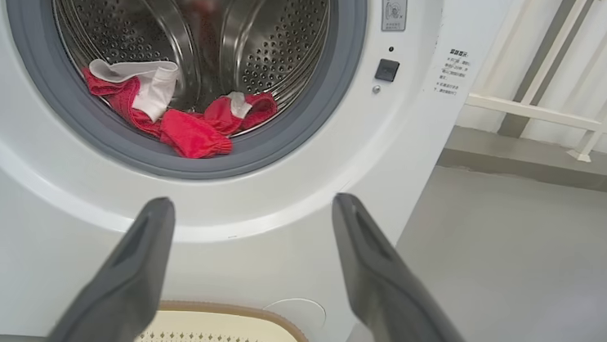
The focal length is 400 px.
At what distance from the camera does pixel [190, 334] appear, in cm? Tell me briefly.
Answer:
The distance from the camera to pixel [190, 334] is 51.8 centimetres.
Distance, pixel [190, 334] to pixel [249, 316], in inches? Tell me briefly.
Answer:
As the crow flies, pixel [190, 334] to pixel [249, 316] is 3.3 inches.
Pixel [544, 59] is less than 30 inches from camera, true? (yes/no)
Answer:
No.
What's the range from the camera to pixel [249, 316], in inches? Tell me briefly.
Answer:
Relative to the camera, pixel [249, 316] sits at a depth of 20.2 inches.
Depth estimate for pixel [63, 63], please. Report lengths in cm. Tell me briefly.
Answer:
Measured from the camera, pixel [63, 63] is 38.4 centimetres away.
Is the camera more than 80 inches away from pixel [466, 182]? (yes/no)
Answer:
No.
